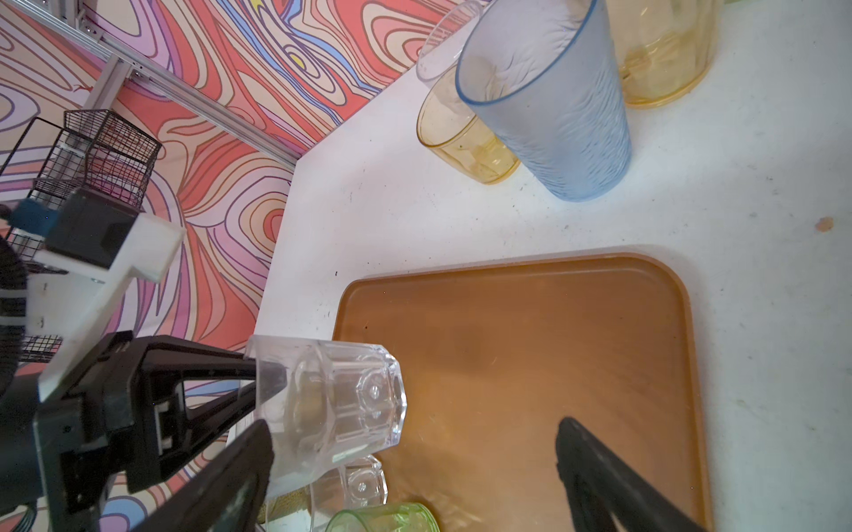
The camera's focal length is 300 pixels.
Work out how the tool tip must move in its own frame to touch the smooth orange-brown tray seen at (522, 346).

Right by 9.7 cm, down by 8.3 cm, forward by 13.2 cm.

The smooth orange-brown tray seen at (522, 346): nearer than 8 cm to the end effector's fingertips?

No.

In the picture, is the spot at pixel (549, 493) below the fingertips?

Yes.

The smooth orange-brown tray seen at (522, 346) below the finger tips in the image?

No.

